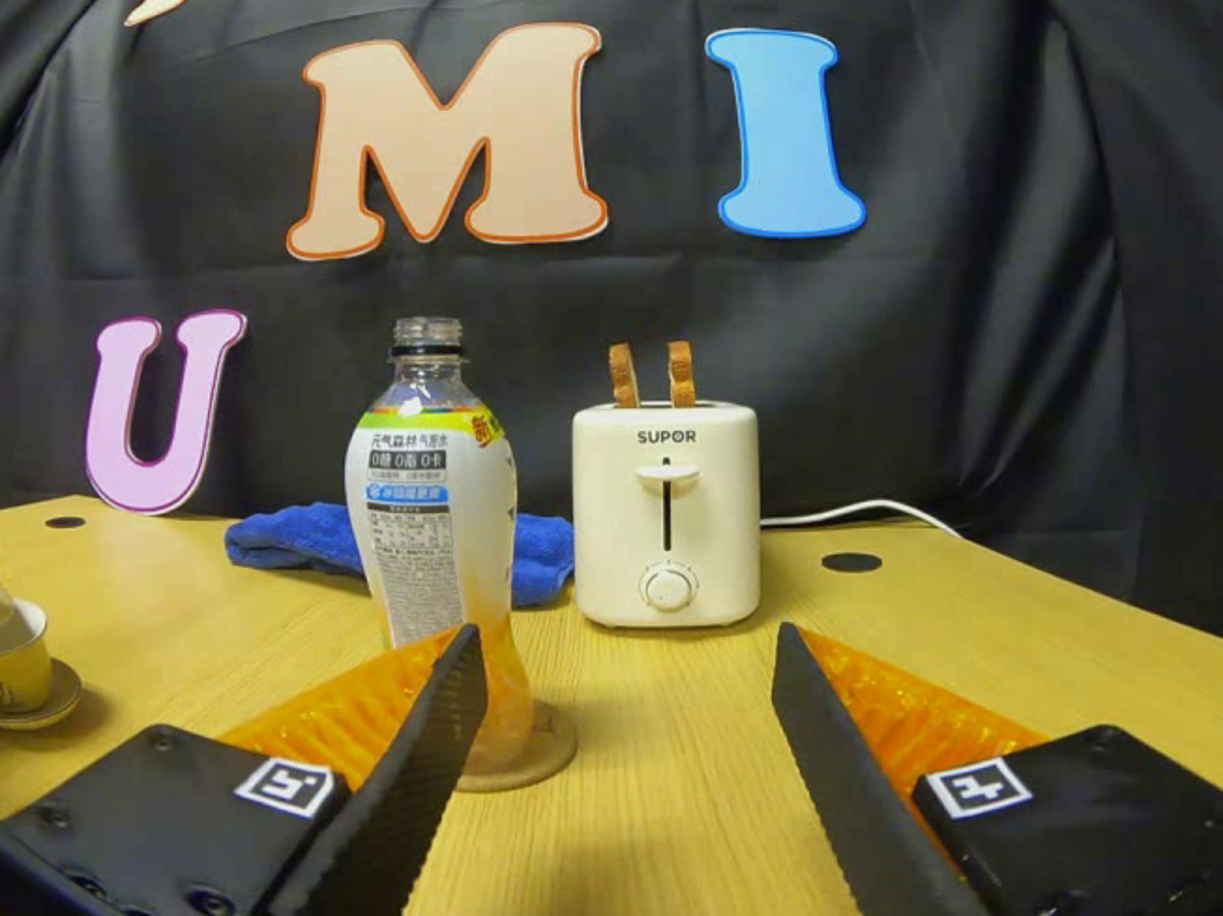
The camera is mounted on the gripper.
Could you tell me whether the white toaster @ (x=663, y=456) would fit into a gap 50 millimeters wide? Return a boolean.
false
